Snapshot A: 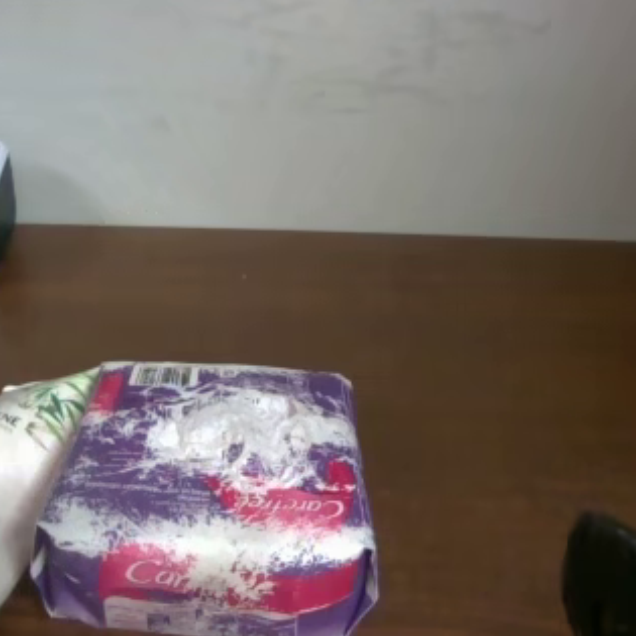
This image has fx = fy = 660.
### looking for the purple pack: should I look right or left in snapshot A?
Left

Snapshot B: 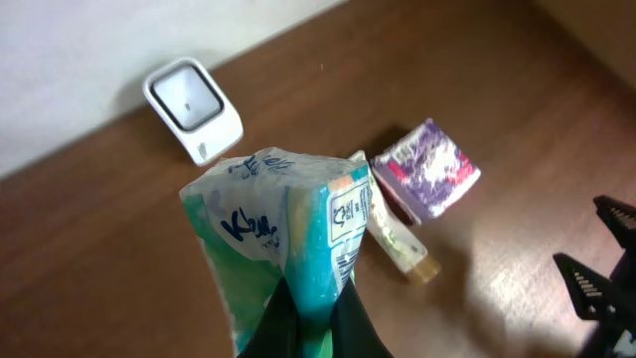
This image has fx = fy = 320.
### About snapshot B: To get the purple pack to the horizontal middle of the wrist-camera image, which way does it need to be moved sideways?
Left

